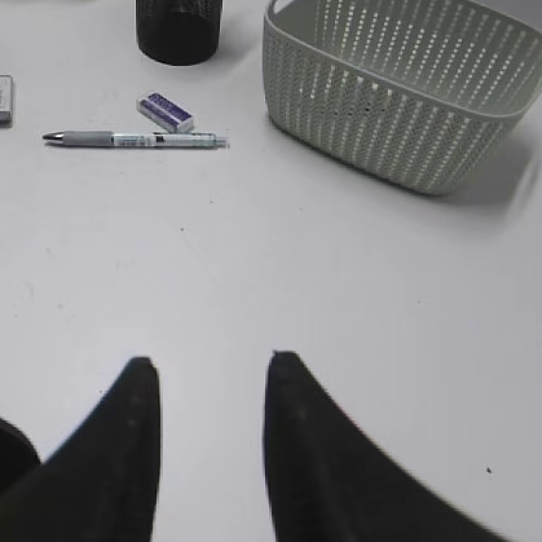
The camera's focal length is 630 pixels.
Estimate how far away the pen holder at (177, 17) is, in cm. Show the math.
Physical span ≈ 7.2 cm
Edges: (137, 25), (219, 25)
Span in the image = 219 - 137 = 82 px
Depth = focal length × physical span / span in the image = 630 × 7.2 / 82 = 55.3 cm
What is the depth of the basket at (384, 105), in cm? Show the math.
Physical span ≈ 18.8 cm
Edges: (265, 22), (512, 125)
Span in the image = √((512 - 265)² + (125 - 22)²) = 268 px
Depth = focal length × physical span / span in the image = 630 × 18.8 / 268 = 44.2 cm
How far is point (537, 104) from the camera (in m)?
0.583
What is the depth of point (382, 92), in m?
0.441
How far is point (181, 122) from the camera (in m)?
0.509
